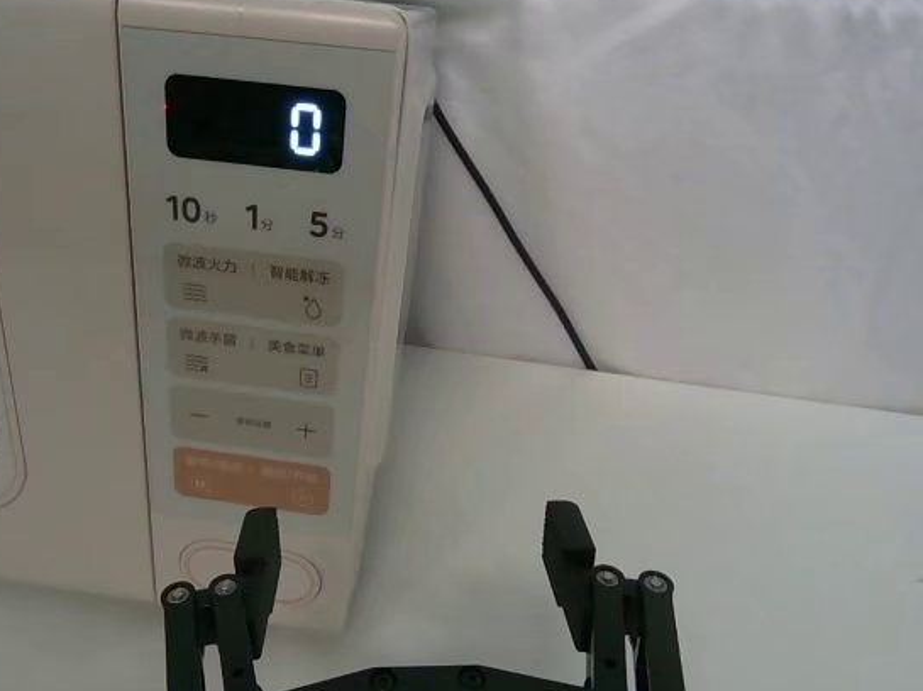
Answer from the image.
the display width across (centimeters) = 2.4
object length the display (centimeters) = 5.2
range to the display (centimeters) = 19.1
